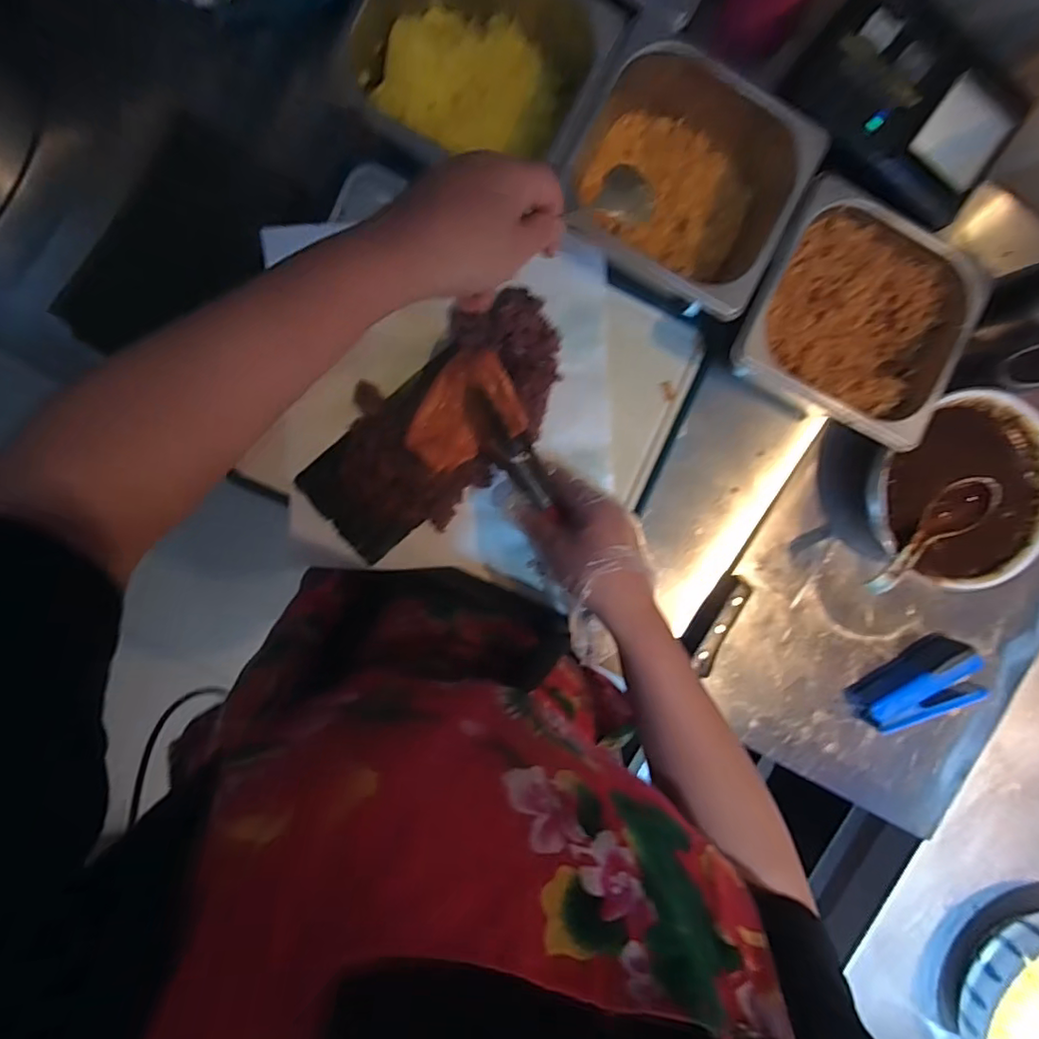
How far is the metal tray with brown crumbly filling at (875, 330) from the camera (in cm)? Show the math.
Opposite edges: (899, 214), (810, 406)
Real size ≈ 18.0 cm
Size in pixels = √((899 − 810)² + (406 − 214)²) = 212 px
Focal length ≈ 560 px
Depth = focal length × real size ÷ size in pixels = 560 × 18.0 ÷ 212 = 47.5 cm
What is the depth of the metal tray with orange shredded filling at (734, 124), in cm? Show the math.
Opposite edges: (737, 72), (630, 278)
Real size ≈ 19.0 cm
Size in pixels = √((737 − 630)² + (278 − 72)²) = 232 px
Depth = focal length × real size ÷ size in pixels = 560 × 19.0 ÷ 232 = 45.9 cm
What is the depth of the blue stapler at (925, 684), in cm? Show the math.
Opposite edges: (851, 706), (983, 658)
Real size ≈ 14.1 cm
Size in pixels = √((983 − 851)² + (706 − 658)²) = 140 px
Depth = focal length × real size ÷ size in pixels = 560 × 14.1 ÷ 140 = 56.4 cm
